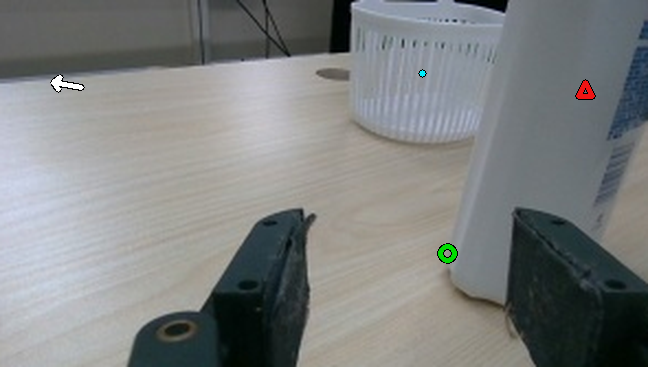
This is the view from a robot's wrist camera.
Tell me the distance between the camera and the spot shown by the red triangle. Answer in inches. 6.3 in.
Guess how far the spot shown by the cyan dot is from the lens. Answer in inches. 13.8 in.
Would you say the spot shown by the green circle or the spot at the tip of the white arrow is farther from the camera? The spot at the tip of the white arrow.
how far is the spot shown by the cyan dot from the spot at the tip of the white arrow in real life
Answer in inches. 13.2 in.
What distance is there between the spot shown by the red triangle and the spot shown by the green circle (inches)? 4.8 in.
